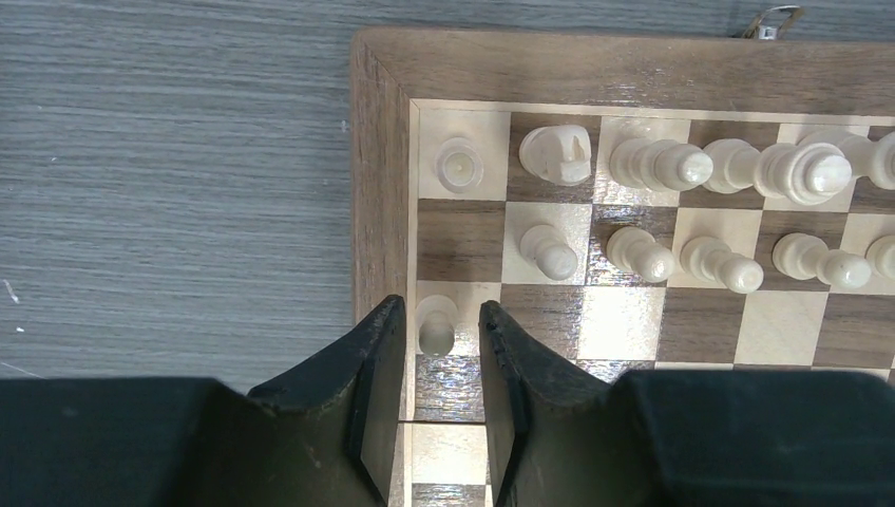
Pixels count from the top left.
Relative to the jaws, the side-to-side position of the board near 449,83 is 0.3 cm right.
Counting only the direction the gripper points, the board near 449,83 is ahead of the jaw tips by 5.8 cm.
